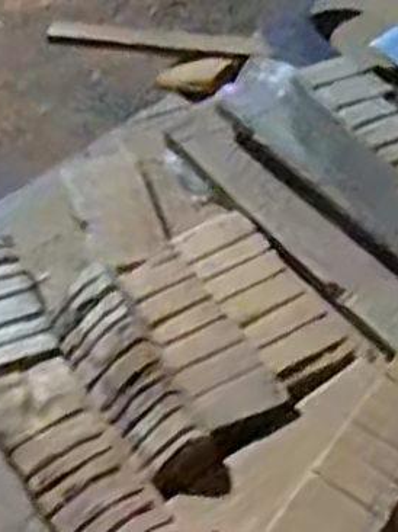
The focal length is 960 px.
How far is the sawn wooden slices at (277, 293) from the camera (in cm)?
56.7
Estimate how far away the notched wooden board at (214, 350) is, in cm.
54.7
